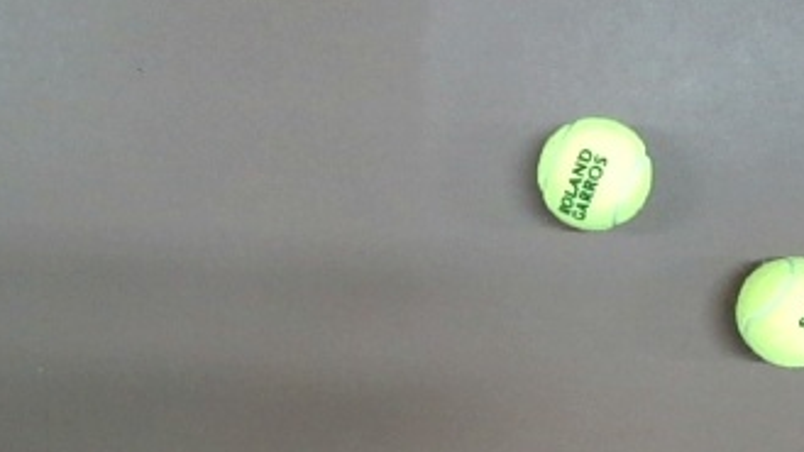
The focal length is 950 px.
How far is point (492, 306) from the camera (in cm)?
62.2
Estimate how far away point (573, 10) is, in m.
0.596
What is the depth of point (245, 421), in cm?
63.4
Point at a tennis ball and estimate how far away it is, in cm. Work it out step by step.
Location: (597, 172)
Endpoints: (538, 174), (651, 174)
Apparent span = 651 − 538 = 113 px
Actual span ≈ 6.6 cm
Depth = focal length × actual span ÷ apparent span = 950 × 6.6 ÷ 113 = 55.5 cm
